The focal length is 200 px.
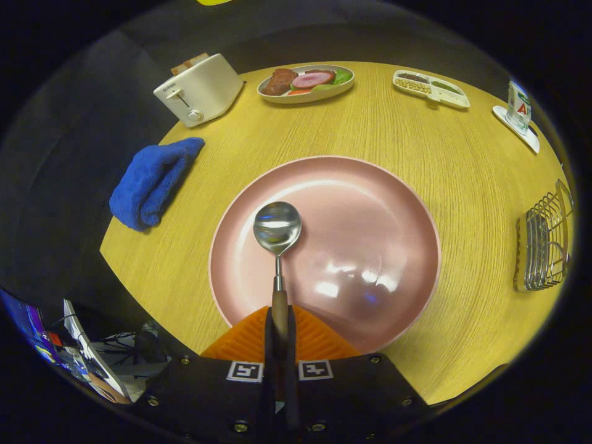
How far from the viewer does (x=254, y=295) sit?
165 mm

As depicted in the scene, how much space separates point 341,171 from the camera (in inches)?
7.26

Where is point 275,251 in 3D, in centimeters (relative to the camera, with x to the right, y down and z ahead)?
(-1.6, 2.7, 16.2)

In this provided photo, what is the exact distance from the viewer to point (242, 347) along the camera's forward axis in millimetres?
83

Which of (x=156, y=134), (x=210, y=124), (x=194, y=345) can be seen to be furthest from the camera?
(x=156, y=134)

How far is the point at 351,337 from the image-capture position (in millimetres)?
124

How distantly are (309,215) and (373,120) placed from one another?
0.19 metres

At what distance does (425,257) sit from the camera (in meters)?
0.13

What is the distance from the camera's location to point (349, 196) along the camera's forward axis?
18.0 centimetres

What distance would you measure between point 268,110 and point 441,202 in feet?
1.04

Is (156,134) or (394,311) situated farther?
(156,134)

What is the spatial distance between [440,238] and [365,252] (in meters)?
0.07

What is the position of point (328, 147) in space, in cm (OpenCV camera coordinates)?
(4.0, -10.3, 22.7)

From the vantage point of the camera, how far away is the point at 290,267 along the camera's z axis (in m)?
0.17

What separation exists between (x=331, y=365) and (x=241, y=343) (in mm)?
51

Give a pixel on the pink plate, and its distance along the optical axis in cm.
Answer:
(377, 216), 16.6 cm

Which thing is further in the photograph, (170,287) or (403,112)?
(403,112)

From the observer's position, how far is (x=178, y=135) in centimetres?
37.7
